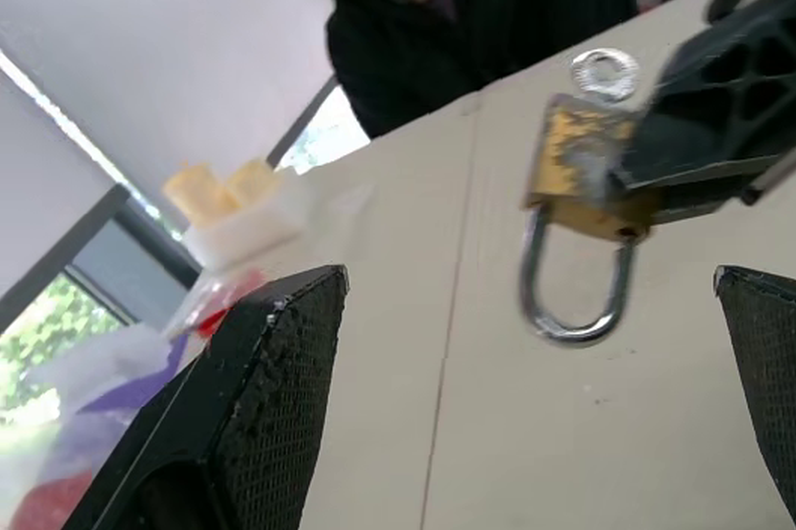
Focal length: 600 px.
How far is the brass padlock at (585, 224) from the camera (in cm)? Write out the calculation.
Actual span ~ 2.0 cm
Edges: (532, 211), (643, 239)
Span in pixels = sqrt((643 - 532)**2 + (239 - 211)**2) = 114 px
Depth = focal length * actual span / span in pixels = 600 * 2.0 / 114 = 10.5 cm
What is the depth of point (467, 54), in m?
0.867
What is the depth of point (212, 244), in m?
0.644
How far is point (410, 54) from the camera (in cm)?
87.0
